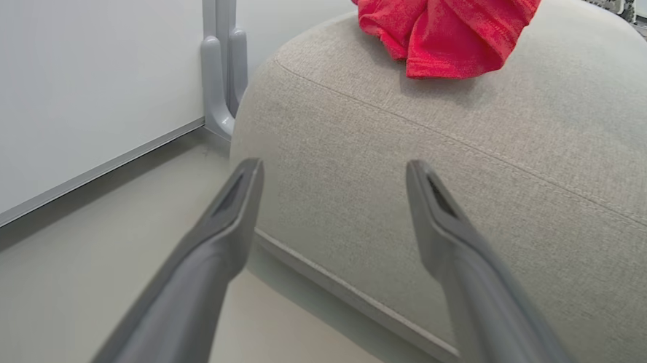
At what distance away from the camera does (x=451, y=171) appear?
30.7cm

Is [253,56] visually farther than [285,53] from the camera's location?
Yes

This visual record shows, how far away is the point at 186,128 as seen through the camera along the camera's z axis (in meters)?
0.682

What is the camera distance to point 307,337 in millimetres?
493

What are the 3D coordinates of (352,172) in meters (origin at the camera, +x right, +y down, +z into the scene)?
(0.029, -0.010, 0.343)

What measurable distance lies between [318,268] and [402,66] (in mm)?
254

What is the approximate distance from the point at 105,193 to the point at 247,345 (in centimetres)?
36.7

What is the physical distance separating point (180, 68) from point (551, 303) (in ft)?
2.002

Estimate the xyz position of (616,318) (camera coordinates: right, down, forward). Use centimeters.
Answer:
(23.5, 11.0, 28.2)

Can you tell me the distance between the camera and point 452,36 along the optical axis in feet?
0.971

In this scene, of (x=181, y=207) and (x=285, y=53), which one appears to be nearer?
(x=285, y=53)

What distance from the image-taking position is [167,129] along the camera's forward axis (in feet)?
2.112

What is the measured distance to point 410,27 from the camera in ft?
1.082

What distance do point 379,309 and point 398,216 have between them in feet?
0.463

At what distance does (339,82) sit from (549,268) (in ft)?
0.814

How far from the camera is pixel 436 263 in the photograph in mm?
86

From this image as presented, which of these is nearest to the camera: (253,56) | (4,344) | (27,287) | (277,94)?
(277,94)

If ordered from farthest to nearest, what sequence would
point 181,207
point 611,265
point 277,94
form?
point 181,207
point 277,94
point 611,265

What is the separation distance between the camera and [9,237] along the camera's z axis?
52.1cm

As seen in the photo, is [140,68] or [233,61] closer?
[140,68]

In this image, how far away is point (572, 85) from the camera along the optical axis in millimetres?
363

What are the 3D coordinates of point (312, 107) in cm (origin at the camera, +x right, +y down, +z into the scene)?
(-1.1, -7.6, 35.2)

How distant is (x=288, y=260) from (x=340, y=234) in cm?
12.4
